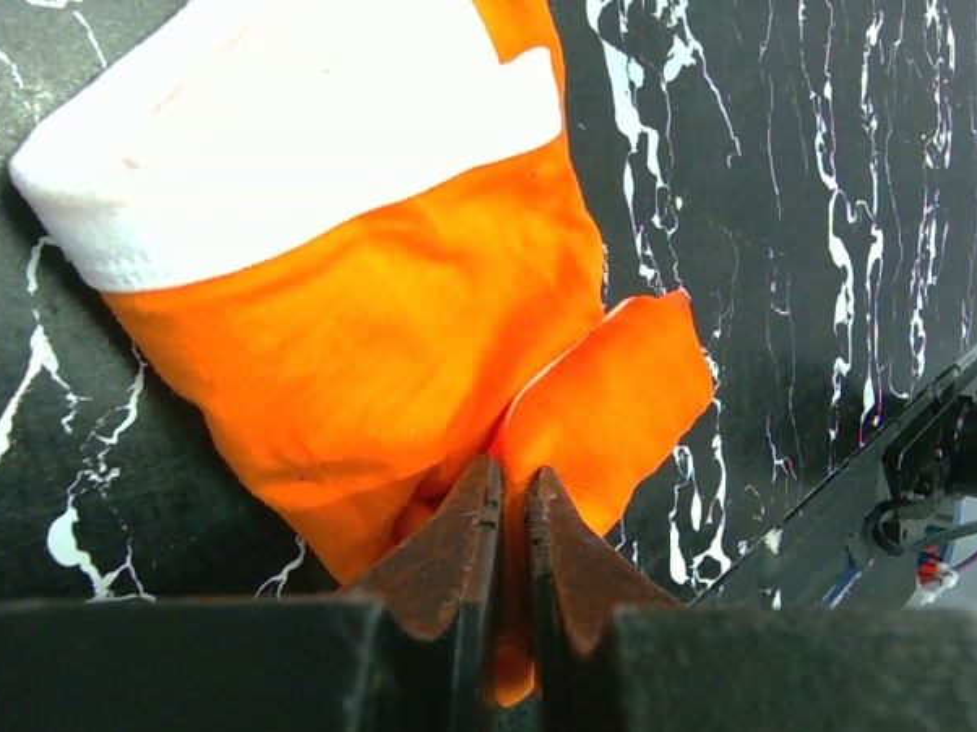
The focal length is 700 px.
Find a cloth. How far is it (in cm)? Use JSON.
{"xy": [301, 187], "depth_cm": 11.4}
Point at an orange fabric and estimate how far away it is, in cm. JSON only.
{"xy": [352, 356], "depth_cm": 12.9}
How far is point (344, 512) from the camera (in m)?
0.14
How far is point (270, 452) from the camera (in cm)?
12.7
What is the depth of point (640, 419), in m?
0.16
